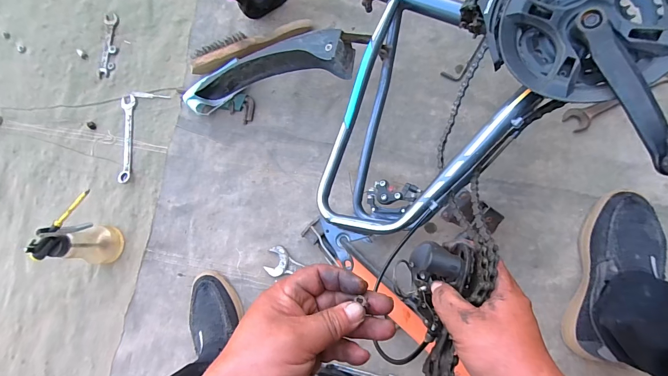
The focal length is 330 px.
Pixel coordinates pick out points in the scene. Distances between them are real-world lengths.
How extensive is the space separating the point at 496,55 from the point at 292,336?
0.386m

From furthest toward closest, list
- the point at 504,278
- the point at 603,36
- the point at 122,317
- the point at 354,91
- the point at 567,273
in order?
the point at 122,317 → the point at 567,273 → the point at 354,91 → the point at 603,36 → the point at 504,278

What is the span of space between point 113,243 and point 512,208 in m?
0.781

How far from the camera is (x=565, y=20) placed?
1.238ft

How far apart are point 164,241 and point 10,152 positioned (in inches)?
17.51

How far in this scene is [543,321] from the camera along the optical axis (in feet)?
1.847

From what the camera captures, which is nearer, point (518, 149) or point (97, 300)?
point (518, 149)

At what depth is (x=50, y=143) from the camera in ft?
2.431

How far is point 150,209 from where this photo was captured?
0.704 meters

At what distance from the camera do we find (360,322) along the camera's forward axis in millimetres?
259

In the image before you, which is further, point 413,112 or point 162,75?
point 162,75

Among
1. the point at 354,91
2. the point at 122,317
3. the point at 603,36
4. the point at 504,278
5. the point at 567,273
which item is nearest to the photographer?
the point at 504,278

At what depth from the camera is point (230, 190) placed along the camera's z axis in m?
0.679

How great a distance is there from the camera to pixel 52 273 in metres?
0.716

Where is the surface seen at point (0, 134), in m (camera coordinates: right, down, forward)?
(-0.762, -0.122, 0.754)

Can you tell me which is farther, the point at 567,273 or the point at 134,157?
the point at 134,157

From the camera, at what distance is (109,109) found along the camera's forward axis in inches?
28.52

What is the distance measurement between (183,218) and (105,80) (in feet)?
1.165

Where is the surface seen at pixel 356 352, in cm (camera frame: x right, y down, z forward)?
(1.8, 12.8, 25.7)

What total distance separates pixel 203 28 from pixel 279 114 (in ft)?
0.817

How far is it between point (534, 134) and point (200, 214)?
2.163 feet

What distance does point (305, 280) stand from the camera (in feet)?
0.898

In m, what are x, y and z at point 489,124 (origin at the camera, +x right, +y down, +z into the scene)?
(0.192, -0.078, 0.406)
